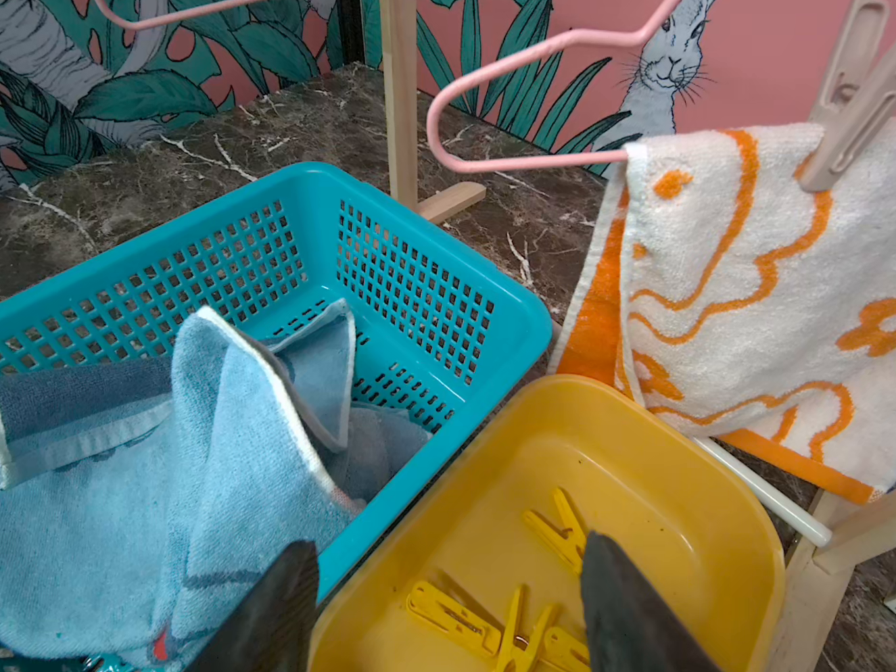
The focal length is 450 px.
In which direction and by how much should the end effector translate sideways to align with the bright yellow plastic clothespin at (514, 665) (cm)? Right by 3.7 cm
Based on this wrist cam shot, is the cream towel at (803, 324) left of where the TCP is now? No
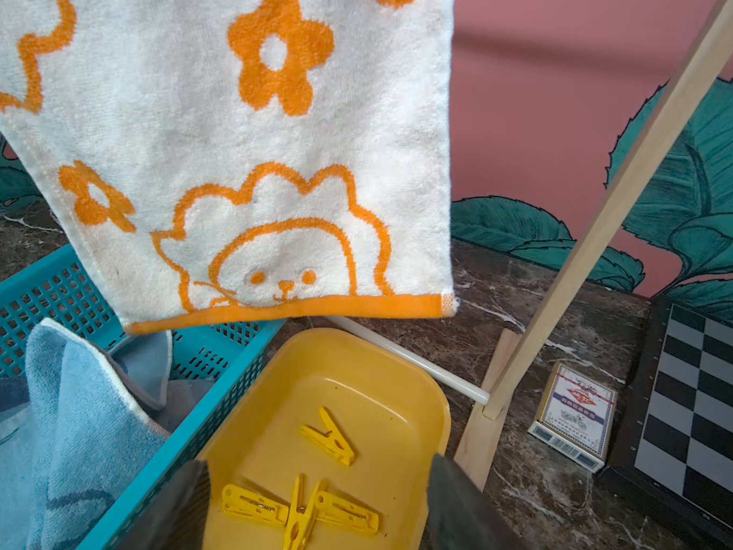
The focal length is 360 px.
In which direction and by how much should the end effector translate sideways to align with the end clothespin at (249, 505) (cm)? Left by 5.4 cm
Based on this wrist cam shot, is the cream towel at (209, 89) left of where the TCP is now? Yes
